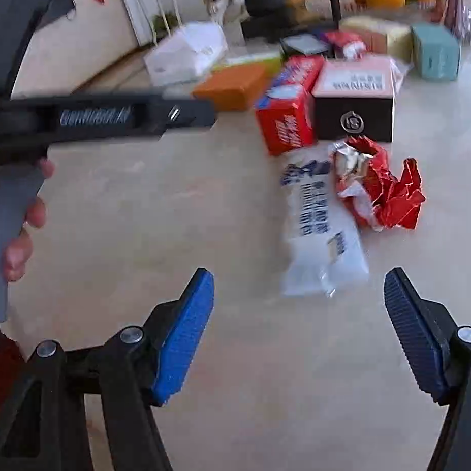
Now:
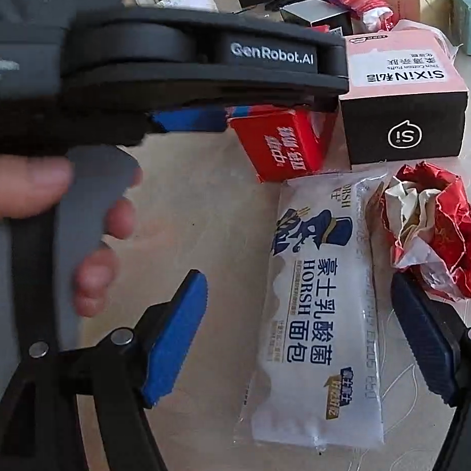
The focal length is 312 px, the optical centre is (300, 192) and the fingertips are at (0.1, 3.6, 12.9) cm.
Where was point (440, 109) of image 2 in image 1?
[374, 107]
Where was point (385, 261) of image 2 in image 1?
[335, 192]
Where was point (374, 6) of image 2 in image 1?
[352, 42]
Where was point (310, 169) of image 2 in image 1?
[302, 146]
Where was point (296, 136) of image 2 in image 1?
[296, 123]
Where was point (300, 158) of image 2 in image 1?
[298, 139]
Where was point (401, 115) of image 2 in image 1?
[348, 108]
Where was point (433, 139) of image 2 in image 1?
[371, 127]
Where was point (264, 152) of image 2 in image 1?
[274, 133]
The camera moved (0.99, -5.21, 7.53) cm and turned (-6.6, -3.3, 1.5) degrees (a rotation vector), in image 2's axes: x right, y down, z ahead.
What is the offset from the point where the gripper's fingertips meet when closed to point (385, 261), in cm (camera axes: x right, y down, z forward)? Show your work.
Same point in image 1: (335, 192)
Lens distortion: small
Corrected for the turn = (335, 192) rotated by (6.6, 3.3, -1.5) degrees = (353, 155)
Parallax in y = 155 − 261 = -106 px
Pixels from centre = 155 − 192 = -37 px
Depth = (focal length × move down − pixels from centre × move ahead) ÷ parallax = (312 × (-5.21) − (-37) × 7.53) ÷ (-106) = (-1625.52 − (-278.61)) ÷ (-106) = -1346.91 ÷ (-106) = 12.7 cm
Right of the camera ≈ 3.6 cm
Down from the camera ≈ 2.9 cm
From the fingertips = (right, down, depth) − fingertips = (3.6, 2.9, 12.7) − (0.1, 3.6, 12.9) = (3.5, -0.7, -0.2) cm
Between the fingers? maybe
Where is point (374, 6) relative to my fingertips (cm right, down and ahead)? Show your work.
Same point in image 1: (352, 42)
Lens distortion: too large to triangulate
Depth by eye ≈ 22.4 cm
Right of the camera ≈ 6.2 cm
Down from the camera ≈ -15.7 cm
From the fingertips = (right, down, depth) − fingertips = (6.2, -15.7, 22.4) − (0.1, 3.6, 12.9) = (6.1, -19.3, 9.5) cm
Between the fingers? no
